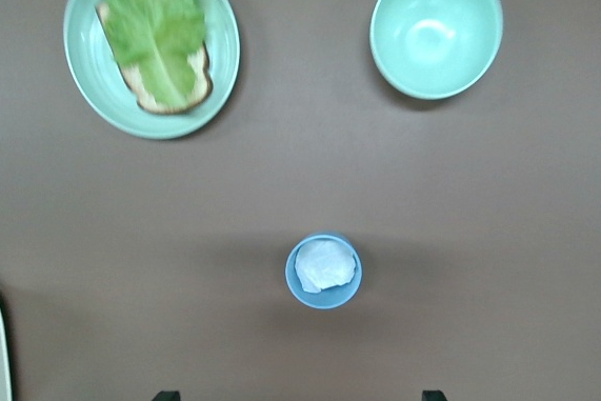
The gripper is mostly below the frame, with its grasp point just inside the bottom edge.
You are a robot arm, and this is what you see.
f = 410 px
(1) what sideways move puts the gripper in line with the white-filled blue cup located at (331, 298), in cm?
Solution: 1.3cm to the right
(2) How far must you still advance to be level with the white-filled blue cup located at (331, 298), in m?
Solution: 0.305m
